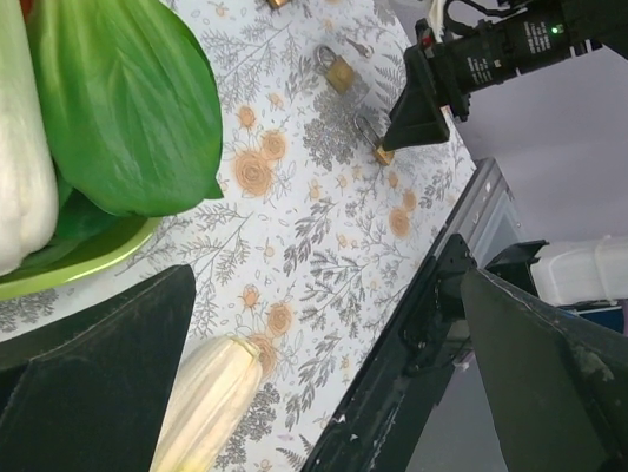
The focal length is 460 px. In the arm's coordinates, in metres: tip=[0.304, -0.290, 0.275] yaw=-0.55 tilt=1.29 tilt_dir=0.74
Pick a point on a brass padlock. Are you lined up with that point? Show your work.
Brass padlock: at (337, 72)
Going straight down, the gripper lands at: (84, 322)
Error right in the picture ≈ 0.223 m
Error up in the picture ≈ 0.301 m
Picture right, in the arm's axes = (cos(yaw), sin(yaw)) = (cos(-0.55), sin(-0.55)) = (0.853, -0.523)
Picture up, in the arm's axes = (-sin(yaw), cos(yaw)) = (0.523, 0.853)
Move = error right * picture right + error up * picture up = 0.223 * (0.853, -0.523) + 0.301 * (0.523, 0.853) = (0.348, 0.140) m
Target = tip + move = (0.304, -0.290) + (0.348, 0.140) = (0.652, -0.150) m
Distance to move = sqrt(0.348^2 + 0.140^2) = 0.375 m
Lined up (within 0.02 m)? 0.375 >= 0.02, so no
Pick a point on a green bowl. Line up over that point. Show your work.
Green bowl: at (104, 251)
Going straight down, the gripper lands at: (84, 322)
Error right in the picture ≈ -0.017 m (measured in the arm's xy plane; from this camera angle, the point appears right of the landing spot)
Error up in the picture ≈ 0.035 m
Picture right, in the arm's axes = (cos(yaw), sin(yaw)) = (cos(-0.55), sin(-0.55)) = (0.853, -0.523)
Picture up, in the arm's axes = (-sin(yaw), cos(yaw)) = (0.523, 0.853)
Move = error right * picture right + error up * picture up = -0.017 * (0.853, -0.523) + 0.035 * (0.523, 0.853) = (0.004, 0.039) m
Target = tip + move = (0.304, -0.290) + (0.004, 0.039) = (0.308, -0.251) m
Distance to move = sqrt(0.004^2 + 0.039^2) = 0.039 m
Lined up to begin with (within 0.02 m)? 0.039 >= 0.02, so no
